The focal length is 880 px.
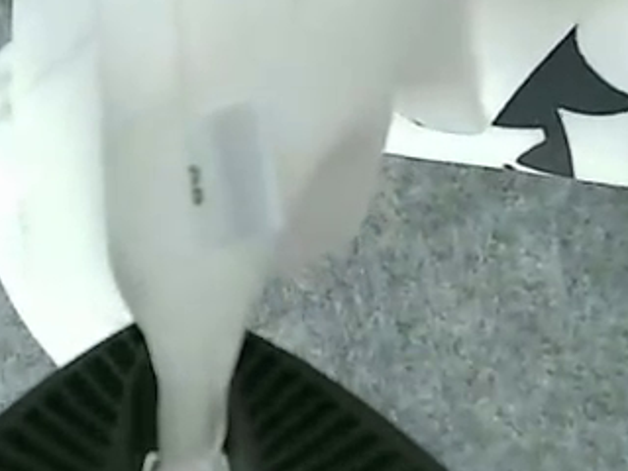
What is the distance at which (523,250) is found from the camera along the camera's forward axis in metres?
0.209

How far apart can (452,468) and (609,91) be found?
10.0cm

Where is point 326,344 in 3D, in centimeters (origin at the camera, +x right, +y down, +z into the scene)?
(0.3, 2.7, 22.0)

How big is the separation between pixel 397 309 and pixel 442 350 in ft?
0.049

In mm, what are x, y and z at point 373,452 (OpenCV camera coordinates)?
(7, 24, 102)

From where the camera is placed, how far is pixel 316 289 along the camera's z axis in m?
0.215

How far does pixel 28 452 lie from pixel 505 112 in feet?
0.411

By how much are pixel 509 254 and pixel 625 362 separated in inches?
1.49

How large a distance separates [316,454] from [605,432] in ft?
0.452

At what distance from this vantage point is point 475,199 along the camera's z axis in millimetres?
205

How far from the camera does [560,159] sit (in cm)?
19.3

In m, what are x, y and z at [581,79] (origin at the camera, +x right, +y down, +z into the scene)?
(0.056, -0.033, 0.189)

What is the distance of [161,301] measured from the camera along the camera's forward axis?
124 mm

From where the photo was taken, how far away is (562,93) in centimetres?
18.9

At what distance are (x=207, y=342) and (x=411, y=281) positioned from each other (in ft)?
0.320

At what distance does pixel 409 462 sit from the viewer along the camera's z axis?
0.100m

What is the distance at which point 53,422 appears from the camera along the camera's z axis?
10.3 cm

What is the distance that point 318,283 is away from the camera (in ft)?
0.705
